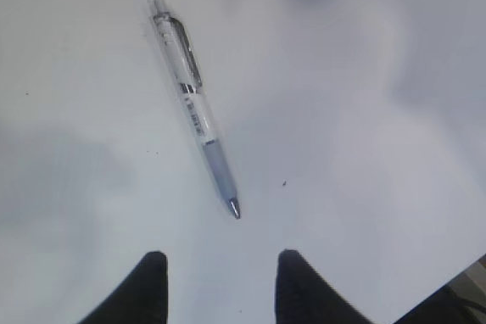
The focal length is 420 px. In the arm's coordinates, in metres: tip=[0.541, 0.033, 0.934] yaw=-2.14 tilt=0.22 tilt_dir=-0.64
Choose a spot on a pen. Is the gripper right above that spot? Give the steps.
Pen: at (172, 36)
Going straight down, the gripper lands at: (215, 183)
Offset right in the image ≈ -0.028 m
Offset up in the image ≈ 0.092 m
Image right, in the arm's axes = (cos(yaw), sin(yaw)) = (cos(-2.14), sin(-2.14)) = (-0.539, -0.842)
Image up, in the arm's axes = (-sin(yaw), cos(yaw)) = (0.842, -0.539)
Move = offset right * image right + offset up * image up = -0.028 * (-0.539, -0.842) + 0.092 * (0.842, -0.539) = (0.093, -0.026) m
New position = tip + move = (0.541, 0.033) + (0.093, -0.026) = (0.634, 0.007) m
Length of the move = sqrt(0.093^2 + (-0.026)^2) = 0.097 m
Lined up (within 0.02 m)? 0.097 >= 0.02, so no
